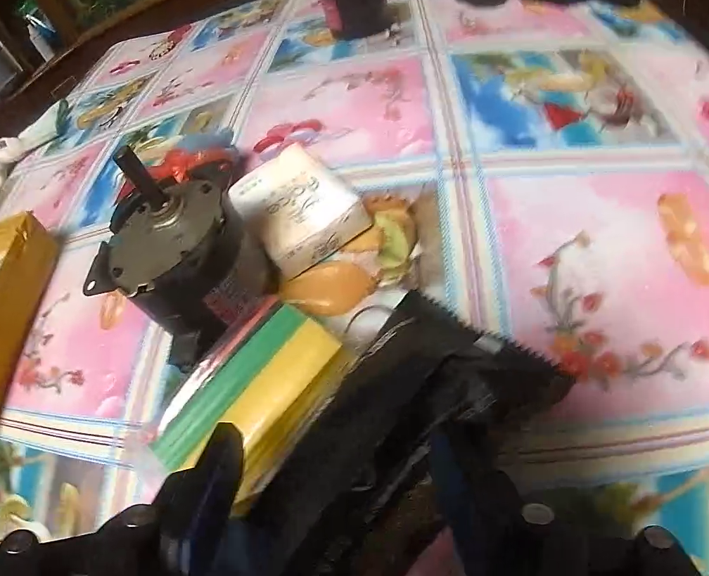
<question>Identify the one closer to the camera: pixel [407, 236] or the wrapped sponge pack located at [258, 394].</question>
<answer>the wrapped sponge pack located at [258, 394]</answer>
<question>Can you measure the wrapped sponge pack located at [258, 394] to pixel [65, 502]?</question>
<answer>12.2 cm</answer>
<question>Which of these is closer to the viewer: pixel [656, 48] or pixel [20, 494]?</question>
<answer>pixel [20, 494]</answer>
